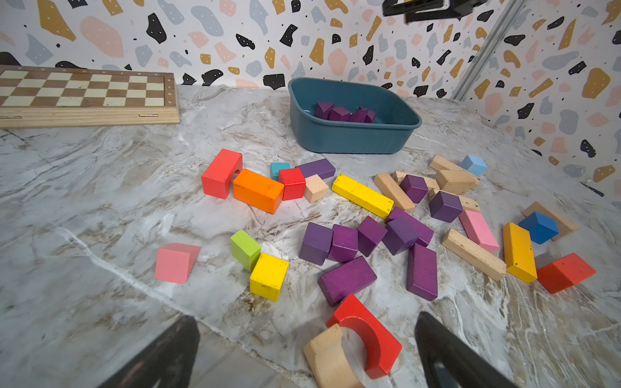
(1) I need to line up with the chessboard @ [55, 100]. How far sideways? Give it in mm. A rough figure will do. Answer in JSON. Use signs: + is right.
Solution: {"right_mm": -336}
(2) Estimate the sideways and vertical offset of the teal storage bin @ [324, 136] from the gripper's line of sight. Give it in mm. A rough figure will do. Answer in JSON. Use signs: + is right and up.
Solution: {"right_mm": 29, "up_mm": 14}
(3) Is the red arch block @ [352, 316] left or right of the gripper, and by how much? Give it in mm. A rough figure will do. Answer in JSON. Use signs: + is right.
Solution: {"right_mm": 39}
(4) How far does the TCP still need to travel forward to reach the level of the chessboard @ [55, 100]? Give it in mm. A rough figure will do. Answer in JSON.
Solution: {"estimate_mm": 254}
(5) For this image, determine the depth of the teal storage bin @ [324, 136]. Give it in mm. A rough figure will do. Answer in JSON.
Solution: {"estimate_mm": 360}
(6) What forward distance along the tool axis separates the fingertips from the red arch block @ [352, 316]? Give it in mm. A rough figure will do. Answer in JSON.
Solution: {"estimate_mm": 64}
